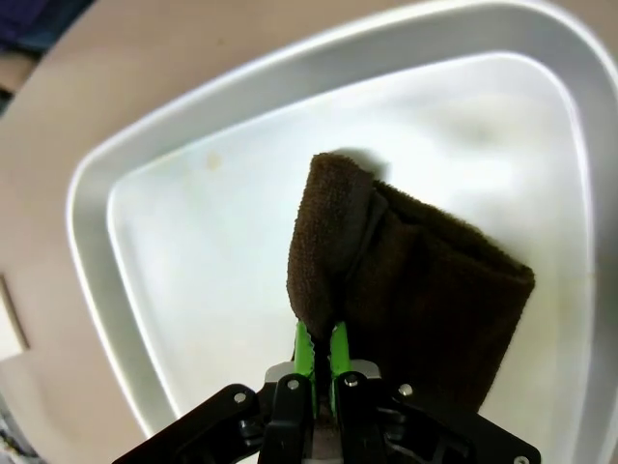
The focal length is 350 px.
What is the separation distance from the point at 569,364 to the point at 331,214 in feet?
0.43

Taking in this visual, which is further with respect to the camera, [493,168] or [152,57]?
[152,57]

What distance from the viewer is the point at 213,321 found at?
7.60 inches

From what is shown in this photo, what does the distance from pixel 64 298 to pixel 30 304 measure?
4.06 inches

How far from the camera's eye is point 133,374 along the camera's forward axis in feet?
0.70

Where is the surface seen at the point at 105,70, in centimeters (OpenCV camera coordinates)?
(-13.6, -11.4, 18.9)

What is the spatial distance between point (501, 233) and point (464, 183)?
0.03 m

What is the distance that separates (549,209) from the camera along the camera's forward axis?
118mm

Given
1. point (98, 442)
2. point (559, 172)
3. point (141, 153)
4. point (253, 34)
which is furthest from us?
point (98, 442)

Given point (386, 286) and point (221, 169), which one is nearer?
point (386, 286)

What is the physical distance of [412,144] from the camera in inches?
5.27

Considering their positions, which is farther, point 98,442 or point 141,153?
point 98,442

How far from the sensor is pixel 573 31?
82mm

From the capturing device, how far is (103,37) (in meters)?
0.18

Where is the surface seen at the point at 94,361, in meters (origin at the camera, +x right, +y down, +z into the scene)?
(-0.196, 0.111, 0.268)

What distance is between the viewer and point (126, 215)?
7.86 inches

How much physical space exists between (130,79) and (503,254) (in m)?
0.22

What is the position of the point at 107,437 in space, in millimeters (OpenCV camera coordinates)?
(-228, 224, 310)

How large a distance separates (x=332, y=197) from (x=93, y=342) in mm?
260

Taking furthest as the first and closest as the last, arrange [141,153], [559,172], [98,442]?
[98,442] > [141,153] > [559,172]

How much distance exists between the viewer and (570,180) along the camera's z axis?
0.11 meters

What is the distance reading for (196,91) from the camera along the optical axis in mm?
138

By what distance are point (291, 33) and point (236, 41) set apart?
0.03 m
